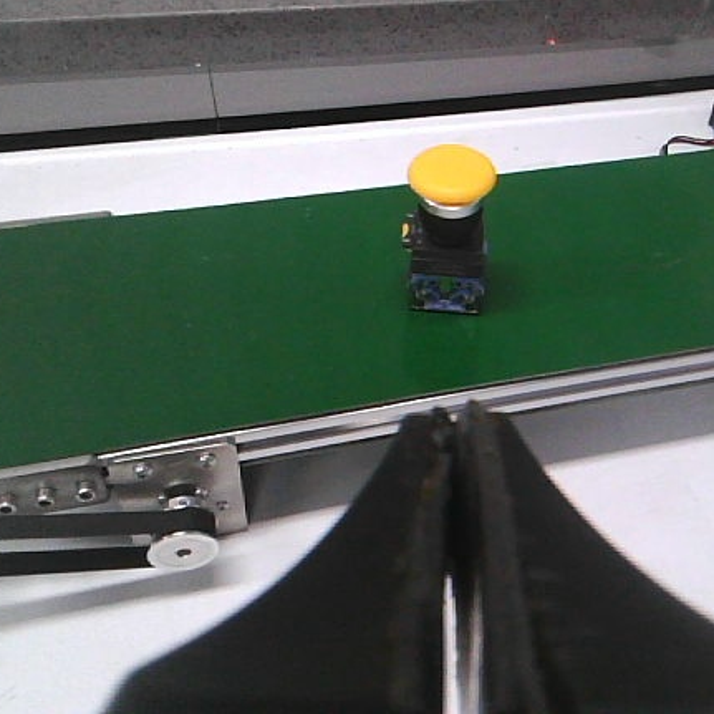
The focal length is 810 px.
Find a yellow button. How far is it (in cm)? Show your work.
Location: (446, 174)
Edge pixels: (408, 175), (496, 175)
Apparent size = 496 − 408 = 88 px
Real size ≈ 3.6 cm
Depth = focal length × real size ÷ apparent size = 810 × 3.6 ÷ 88 = 33.1 cm
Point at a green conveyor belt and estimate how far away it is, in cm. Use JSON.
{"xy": [82, 337], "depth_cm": 36.4}
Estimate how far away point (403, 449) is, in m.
0.10
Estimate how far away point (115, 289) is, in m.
0.39
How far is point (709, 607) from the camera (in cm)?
36.2
